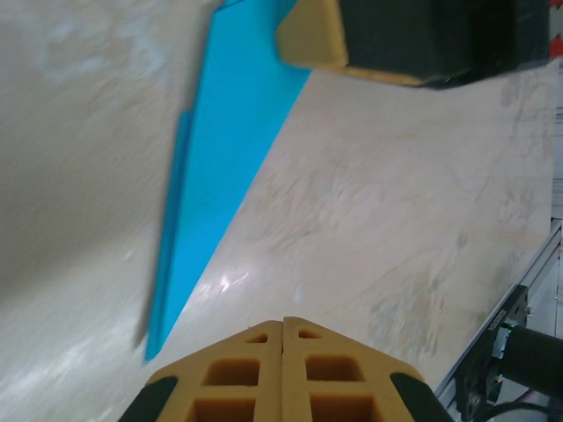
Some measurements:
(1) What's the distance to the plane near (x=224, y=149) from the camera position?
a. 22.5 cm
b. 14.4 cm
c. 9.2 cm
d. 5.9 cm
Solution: b. 14.4 cm
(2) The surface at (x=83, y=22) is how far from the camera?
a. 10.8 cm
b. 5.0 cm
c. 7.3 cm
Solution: a. 10.8 cm
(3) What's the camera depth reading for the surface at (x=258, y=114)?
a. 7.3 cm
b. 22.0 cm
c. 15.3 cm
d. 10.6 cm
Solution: c. 15.3 cm
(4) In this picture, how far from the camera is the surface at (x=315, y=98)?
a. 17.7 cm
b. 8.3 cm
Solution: a. 17.7 cm
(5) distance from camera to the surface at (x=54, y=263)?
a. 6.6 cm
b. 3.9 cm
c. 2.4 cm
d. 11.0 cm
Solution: d. 11.0 cm
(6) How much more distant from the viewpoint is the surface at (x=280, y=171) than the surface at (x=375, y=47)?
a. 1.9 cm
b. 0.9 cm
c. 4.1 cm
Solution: c. 4.1 cm
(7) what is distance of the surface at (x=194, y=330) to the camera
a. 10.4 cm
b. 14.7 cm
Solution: b. 14.7 cm
